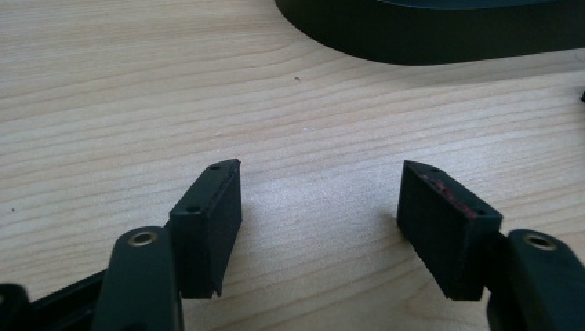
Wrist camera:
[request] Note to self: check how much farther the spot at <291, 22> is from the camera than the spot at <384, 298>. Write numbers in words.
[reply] seven centimetres
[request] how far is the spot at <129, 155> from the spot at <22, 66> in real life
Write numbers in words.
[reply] eight centimetres
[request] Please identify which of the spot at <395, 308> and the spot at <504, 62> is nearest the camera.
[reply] the spot at <395, 308>
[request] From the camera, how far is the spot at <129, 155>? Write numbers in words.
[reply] twelve centimetres
